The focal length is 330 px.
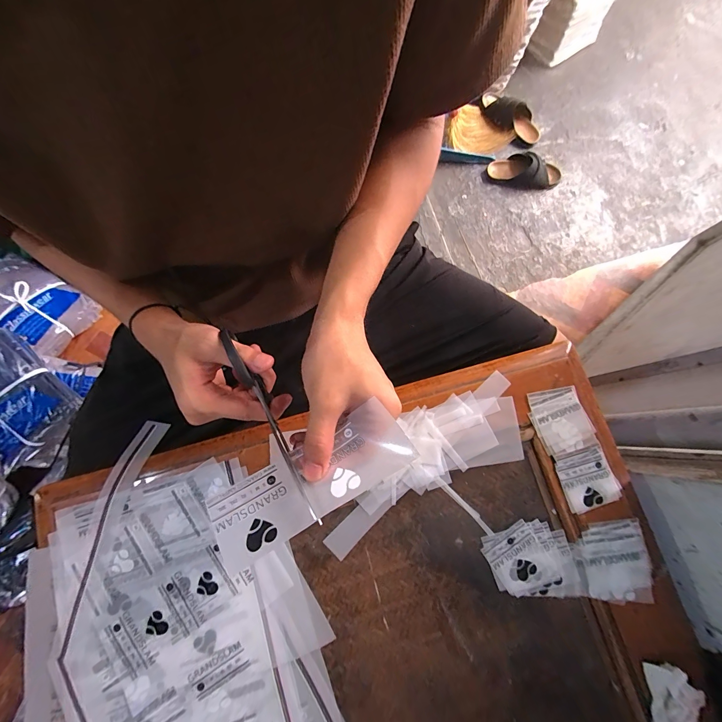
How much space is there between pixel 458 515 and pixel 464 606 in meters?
0.099

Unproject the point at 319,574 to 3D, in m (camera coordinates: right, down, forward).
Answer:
(-0.047, 0.242, 0.373)

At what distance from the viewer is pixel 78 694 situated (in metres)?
0.313

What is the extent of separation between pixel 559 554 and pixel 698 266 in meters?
0.995

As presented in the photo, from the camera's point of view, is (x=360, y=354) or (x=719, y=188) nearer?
(x=360, y=354)

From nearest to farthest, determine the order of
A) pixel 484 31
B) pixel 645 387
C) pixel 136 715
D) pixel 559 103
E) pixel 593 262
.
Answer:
pixel 484 31 → pixel 136 715 → pixel 645 387 → pixel 593 262 → pixel 559 103

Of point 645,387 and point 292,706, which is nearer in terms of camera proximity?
point 292,706

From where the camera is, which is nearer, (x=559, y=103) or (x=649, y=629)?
(x=649, y=629)

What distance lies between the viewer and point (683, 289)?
0.814 metres

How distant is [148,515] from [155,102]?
37.0cm

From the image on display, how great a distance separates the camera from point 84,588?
1.081 ft

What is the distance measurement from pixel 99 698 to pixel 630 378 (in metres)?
0.844

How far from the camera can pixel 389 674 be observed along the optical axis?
0.364 metres

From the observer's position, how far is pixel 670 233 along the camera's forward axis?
1.112 metres

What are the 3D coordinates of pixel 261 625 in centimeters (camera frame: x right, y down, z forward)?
(-10.1, 26.8, 33.4)

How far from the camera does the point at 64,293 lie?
0.903 meters

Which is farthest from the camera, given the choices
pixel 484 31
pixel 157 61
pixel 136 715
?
pixel 136 715

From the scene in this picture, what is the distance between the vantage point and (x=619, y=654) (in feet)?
1.098

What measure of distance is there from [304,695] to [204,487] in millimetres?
225

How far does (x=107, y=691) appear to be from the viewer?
31.6 centimetres

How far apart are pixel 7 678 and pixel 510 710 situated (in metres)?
1.119

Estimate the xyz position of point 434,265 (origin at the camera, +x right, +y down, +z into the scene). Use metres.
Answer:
(0.103, -0.133, 0.461)

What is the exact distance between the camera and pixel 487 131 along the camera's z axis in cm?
121.4
